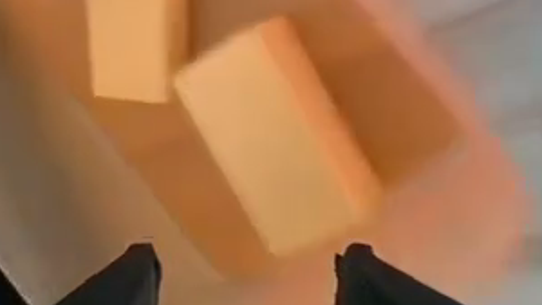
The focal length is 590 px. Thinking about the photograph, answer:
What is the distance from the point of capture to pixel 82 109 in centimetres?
21.3

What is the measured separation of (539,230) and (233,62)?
0.327 ft

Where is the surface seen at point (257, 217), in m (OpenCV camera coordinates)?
(-0.005, 0.019, 0.170)

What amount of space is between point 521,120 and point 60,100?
0.15 m

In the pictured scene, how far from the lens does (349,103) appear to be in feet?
0.61

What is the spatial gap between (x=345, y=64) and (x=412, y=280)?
10.1 cm

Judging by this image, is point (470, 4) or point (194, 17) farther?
point (194, 17)

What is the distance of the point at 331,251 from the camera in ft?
0.65

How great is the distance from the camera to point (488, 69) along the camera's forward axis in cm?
17.0

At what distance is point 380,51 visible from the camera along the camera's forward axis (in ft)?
0.58

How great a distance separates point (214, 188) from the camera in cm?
20.5

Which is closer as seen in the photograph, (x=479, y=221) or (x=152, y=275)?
(x=152, y=275)

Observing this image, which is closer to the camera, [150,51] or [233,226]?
[150,51]

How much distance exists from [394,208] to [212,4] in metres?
0.09

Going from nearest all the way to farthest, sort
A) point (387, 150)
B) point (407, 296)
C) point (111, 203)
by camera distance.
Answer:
point (407, 296) < point (387, 150) < point (111, 203)

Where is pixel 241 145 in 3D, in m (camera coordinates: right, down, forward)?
(-0.009, -0.002, 0.167)

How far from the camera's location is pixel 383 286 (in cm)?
8.8

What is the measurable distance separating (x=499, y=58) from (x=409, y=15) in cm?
2.7

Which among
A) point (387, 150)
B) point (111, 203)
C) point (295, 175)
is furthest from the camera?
point (111, 203)

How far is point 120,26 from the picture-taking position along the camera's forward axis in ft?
0.60

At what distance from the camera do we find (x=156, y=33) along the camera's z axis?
0.18m

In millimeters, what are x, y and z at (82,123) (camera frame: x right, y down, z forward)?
(-71, -11, 211)
